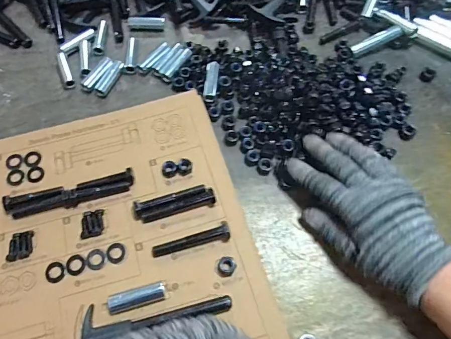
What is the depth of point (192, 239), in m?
0.34
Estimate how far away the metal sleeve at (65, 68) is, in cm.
47.0
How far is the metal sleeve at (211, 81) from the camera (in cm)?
44.4
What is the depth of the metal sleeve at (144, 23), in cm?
51.1
